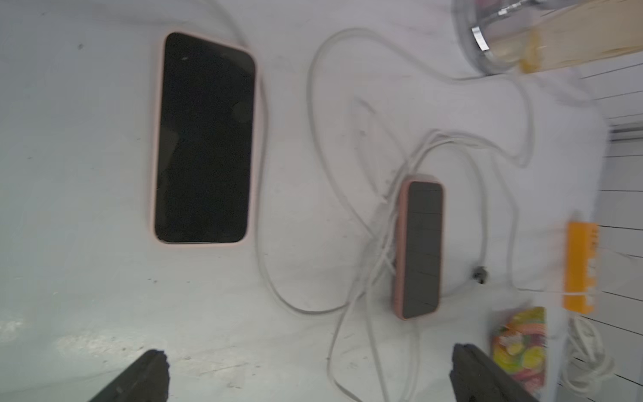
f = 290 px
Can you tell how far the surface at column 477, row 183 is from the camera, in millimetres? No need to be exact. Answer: 433 mm
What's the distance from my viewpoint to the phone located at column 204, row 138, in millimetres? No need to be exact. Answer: 215 mm
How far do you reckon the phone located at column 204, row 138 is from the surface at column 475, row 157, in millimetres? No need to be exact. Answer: 370 mm
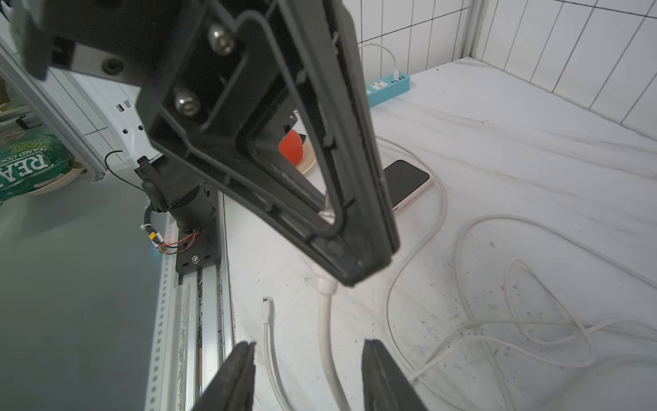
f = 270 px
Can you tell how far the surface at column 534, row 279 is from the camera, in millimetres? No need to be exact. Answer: 347 mm
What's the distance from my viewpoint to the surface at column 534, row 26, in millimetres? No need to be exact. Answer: 607 mm
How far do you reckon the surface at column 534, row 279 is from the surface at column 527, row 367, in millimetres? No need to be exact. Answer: 103 mm
